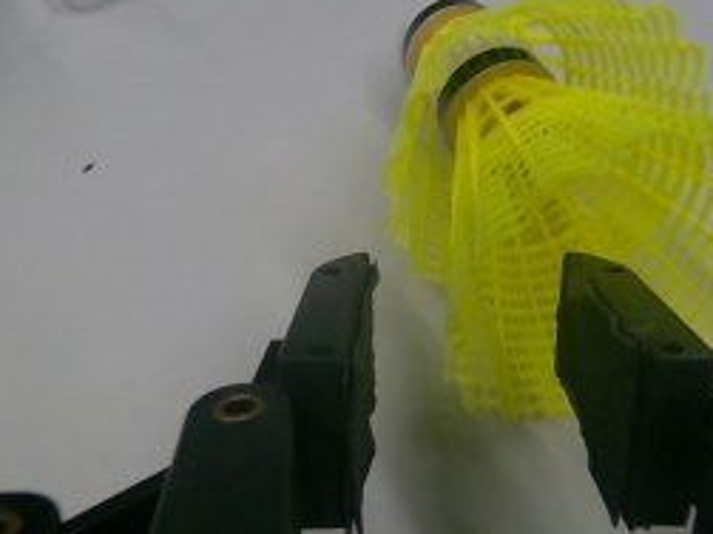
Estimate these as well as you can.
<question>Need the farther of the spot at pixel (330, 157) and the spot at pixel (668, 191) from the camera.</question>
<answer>spot at pixel (330, 157)</answer>
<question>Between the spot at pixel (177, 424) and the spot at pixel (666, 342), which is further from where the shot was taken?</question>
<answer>spot at pixel (177, 424)</answer>
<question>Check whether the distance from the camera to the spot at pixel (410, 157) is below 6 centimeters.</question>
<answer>no</answer>
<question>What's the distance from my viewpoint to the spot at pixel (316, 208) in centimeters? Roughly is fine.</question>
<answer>15</answer>
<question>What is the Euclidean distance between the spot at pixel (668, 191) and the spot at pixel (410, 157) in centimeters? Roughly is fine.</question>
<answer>5</answer>
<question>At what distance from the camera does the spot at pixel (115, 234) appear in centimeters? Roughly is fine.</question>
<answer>15</answer>
